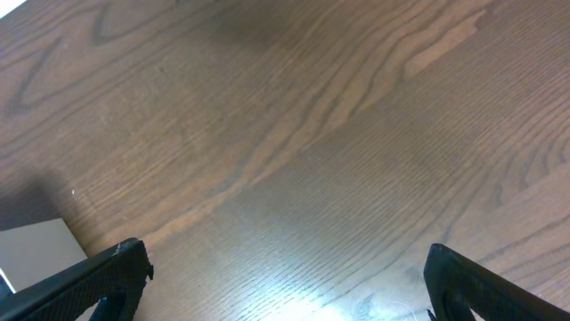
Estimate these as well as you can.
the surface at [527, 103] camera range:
331 millimetres
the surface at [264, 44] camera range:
344 millimetres
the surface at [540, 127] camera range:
331 millimetres
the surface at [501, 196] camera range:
331 millimetres
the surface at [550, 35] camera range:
332 millimetres
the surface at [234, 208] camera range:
342 millimetres
